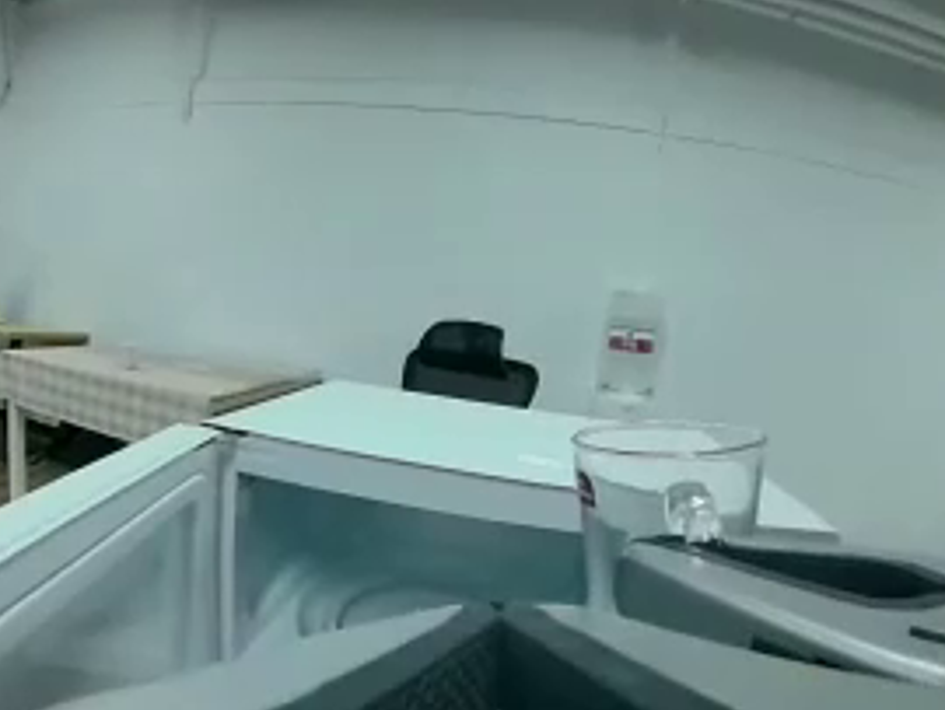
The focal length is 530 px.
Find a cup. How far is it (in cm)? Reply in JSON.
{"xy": [687, 480], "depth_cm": 17.1}
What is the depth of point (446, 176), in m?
2.587
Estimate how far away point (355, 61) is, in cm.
260.6
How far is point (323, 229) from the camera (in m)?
2.634
